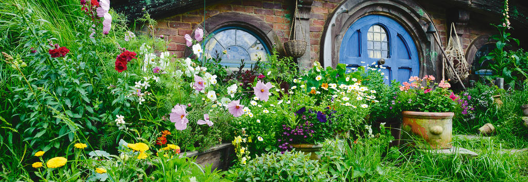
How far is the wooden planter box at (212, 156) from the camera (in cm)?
214.3
